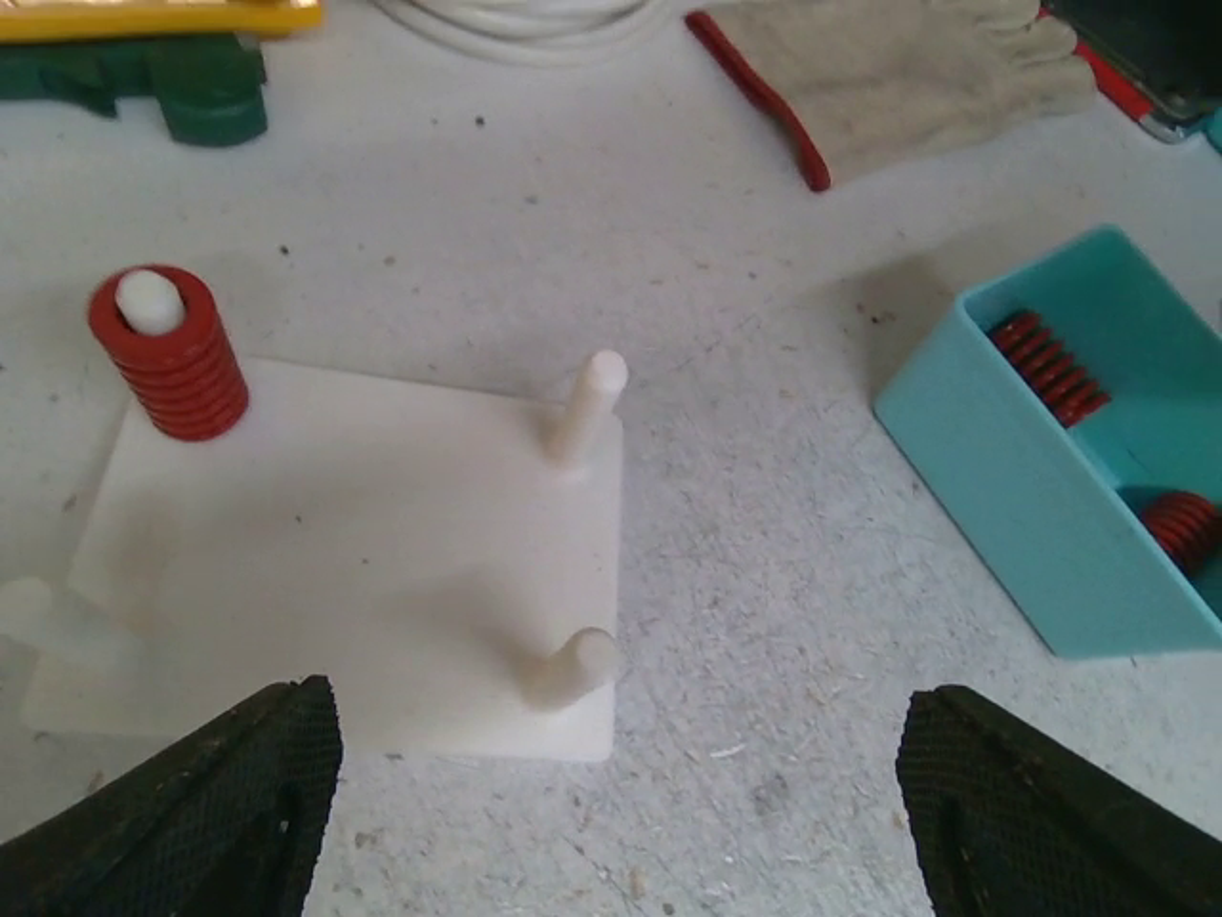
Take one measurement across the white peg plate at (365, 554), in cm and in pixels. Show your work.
True size: about 16.3 cm
Opposite edges: (78, 547), (620, 557)
Size in the image = sqrt((620 - 78)^2 + (557 - 547)^2) = 542 px
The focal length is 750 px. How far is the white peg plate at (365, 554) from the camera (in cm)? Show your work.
Depth = focal length * true size / size in the image = 750 * 16.3 / 542 = 22.6 cm
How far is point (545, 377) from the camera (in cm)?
28.8
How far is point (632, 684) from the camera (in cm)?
24.7
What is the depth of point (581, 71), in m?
0.37
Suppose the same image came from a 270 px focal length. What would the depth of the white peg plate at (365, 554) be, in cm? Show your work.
Depth = focal length * true size / size in the image = 270 * 16.3 / 542 = 8.1 cm
